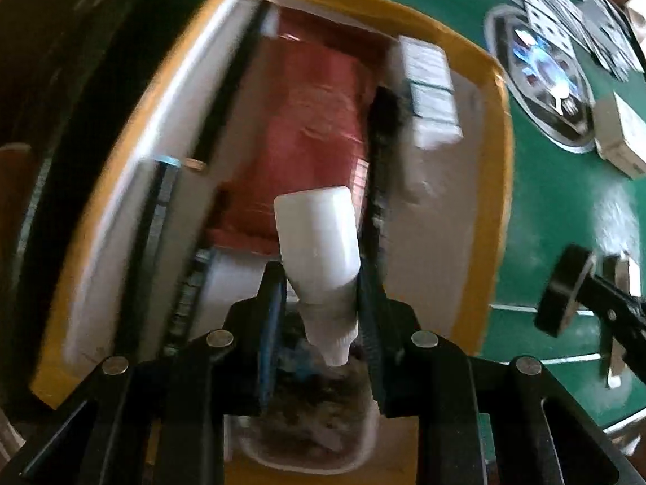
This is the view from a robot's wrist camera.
Question: Using a depth slice that isolates whichever of the small white bottle at (320, 242) and the red pouch is nearer, would the slice contain the red pouch?
Answer: no

Question: In a NumPy image array indexed as img[row, col] with row 0 at the top, is the row index of the red pouch smaller than that of the small white bottle at (320, 242)?
Answer: yes

